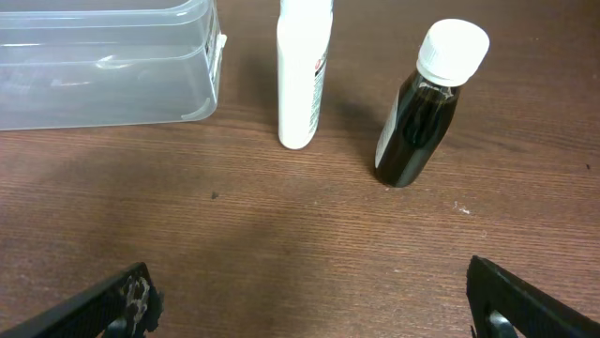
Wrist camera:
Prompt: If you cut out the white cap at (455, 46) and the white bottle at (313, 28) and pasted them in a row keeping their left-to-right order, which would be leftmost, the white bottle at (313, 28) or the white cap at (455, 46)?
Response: The white bottle

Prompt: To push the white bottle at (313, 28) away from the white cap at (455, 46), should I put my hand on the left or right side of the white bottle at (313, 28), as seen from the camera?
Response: Right

